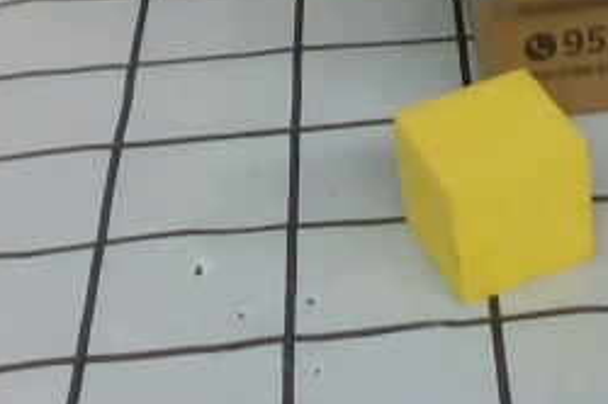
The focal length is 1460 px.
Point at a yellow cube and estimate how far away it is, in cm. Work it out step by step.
Pixel: (492, 156)
Edge pixels: (465, 89), (531, 279)
Size in the image = sqrt((531 - 465)**2 + (279 - 89)**2) = 201 px
Real size ~ 4.9 cm
Depth = focal length * real size / size in the image = 1460 * 4.9 / 201 = 35.6 cm
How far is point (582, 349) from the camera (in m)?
0.341
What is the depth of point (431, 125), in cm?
34.9
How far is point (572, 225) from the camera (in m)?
0.352
